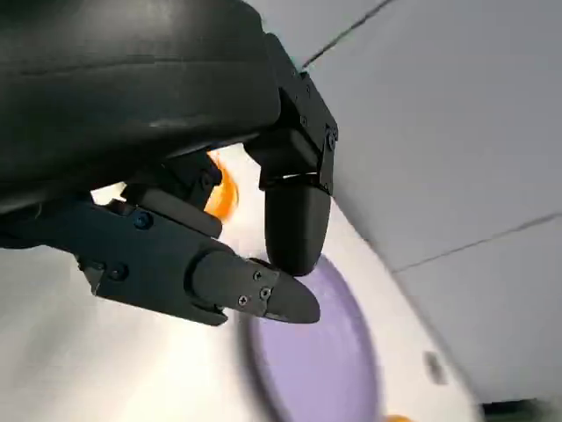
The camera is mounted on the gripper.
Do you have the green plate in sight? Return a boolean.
false
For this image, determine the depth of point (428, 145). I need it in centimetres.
49.5
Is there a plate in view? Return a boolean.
true
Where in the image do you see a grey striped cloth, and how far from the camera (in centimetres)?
not visible
